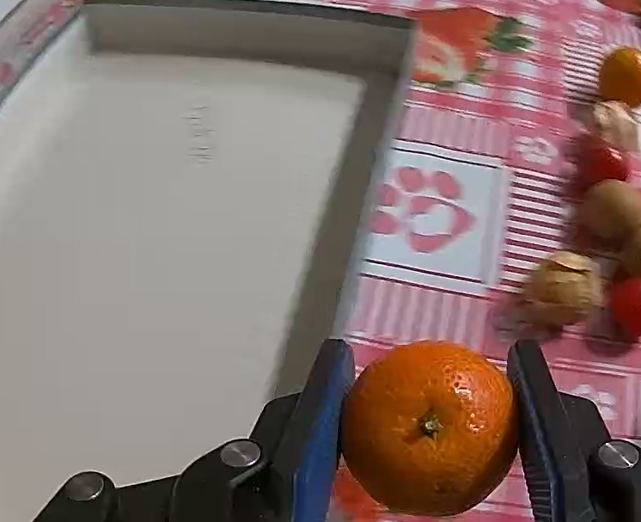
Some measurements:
What is the depth value of the point at [637, 169]? Roughly is fine. Answer: approx. 22 cm
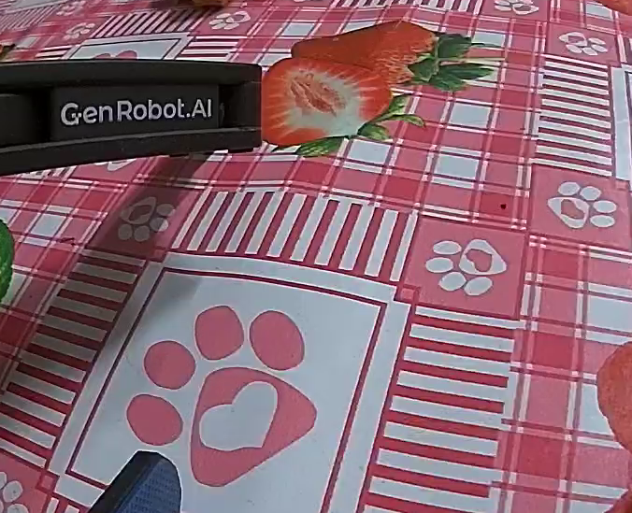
What is the depth value of the point at [613, 5]? Roughly is fine. Answer: approx. 23 cm
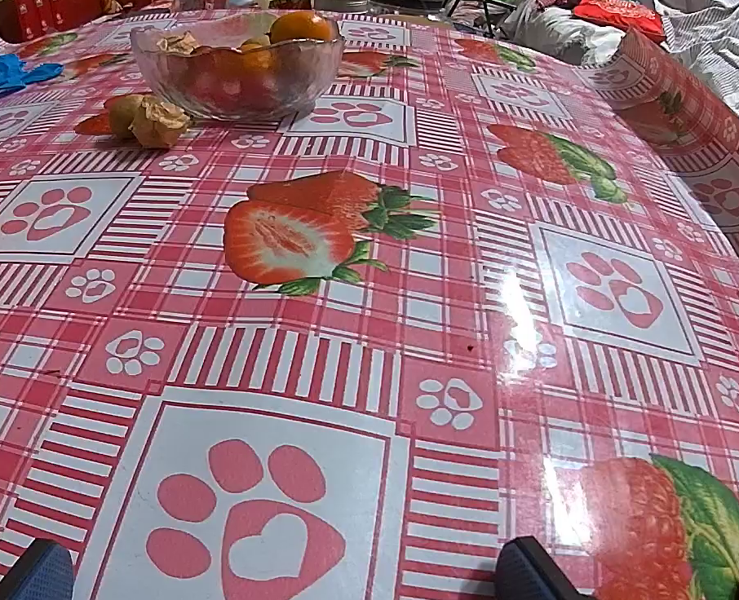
What is the depth value of the point at [626, 399]? Roughly is fine. Answer: approx. 16 cm
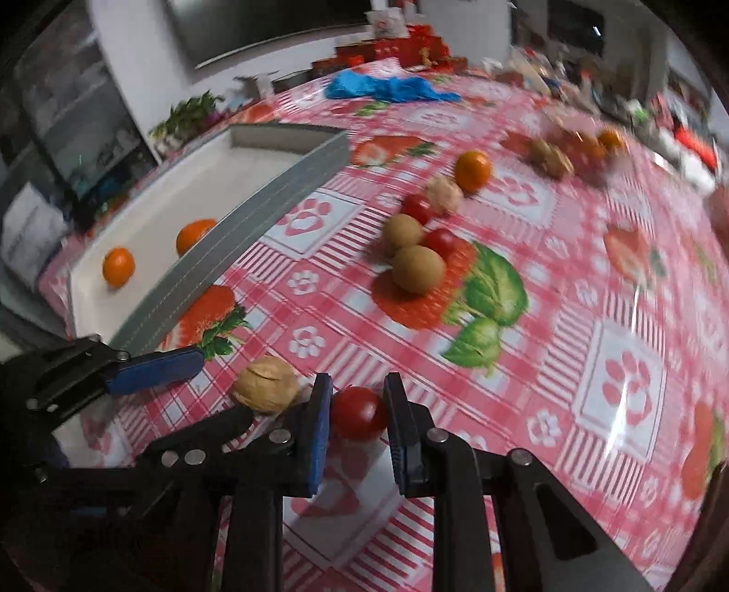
What is the depth value of the point at [346, 92]? Roughly is fine. Answer: approx. 39 cm
